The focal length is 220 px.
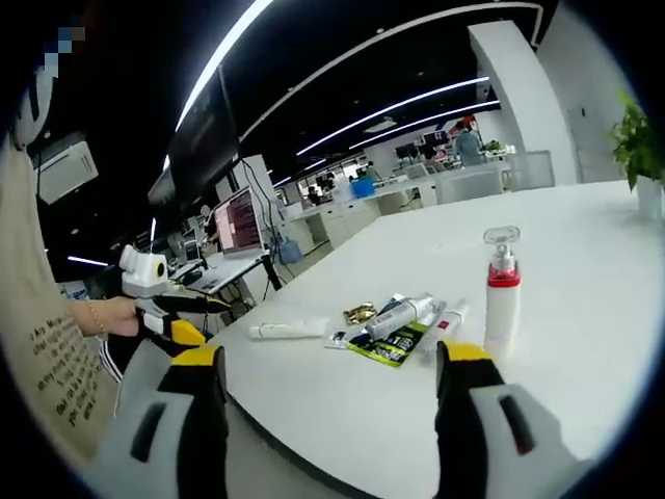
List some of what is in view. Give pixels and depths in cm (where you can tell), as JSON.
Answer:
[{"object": "green-and-yellow packet", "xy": [395, 344], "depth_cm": 30.3}, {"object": "white pump bottle", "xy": [503, 291], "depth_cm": 15.5}, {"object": "potted plant", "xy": [640, 146]}, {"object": "monitor", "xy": [238, 225], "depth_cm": 77.3}, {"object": "white tube", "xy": [289, 331], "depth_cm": 42.7}, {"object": "clear bottle", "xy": [401, 315]}]

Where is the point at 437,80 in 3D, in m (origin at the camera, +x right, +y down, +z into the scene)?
(2.074, -3.249, 2.877)

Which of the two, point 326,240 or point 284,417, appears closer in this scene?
point 284,417

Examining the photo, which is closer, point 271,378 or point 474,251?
point 271,378

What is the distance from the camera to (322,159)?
202.82 inches

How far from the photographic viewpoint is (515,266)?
15.0 centimetres

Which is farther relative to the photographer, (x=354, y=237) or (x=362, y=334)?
(x=354, y=237)

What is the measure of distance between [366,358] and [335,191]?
3.037 meters

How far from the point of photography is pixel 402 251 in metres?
0.656

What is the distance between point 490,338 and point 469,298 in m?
0.161

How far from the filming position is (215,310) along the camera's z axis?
319mm

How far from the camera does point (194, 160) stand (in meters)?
0.647

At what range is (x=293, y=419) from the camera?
224mm

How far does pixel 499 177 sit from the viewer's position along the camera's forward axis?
0.834 metres

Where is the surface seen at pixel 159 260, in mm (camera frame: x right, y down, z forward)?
(-263, 17, 261)

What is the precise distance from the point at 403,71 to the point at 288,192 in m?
3.836

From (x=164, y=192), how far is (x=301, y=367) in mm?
1529

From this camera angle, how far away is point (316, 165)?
5.216m
